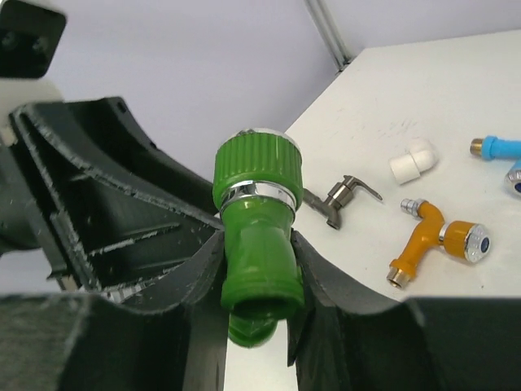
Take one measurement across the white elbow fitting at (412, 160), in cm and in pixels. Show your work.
True span ≈ 6.1 cm
Edge pixels: (394, 174), (432, 146)
Span in pixels = √((432 − 394)² + (174 − 146)²) = 47 px
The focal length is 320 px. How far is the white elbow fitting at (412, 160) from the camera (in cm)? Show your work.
Depth = focal length × true span / span in pixels = 320 × 6.1 / 47 = 41.5 cm
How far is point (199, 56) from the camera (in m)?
0.64
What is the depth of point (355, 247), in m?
0.41
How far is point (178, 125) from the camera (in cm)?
66.2
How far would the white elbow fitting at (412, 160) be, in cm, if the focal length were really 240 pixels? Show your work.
Depth = focal length × true span / span in pixels = 240 × 6.1 / 47 = 31.1 cm
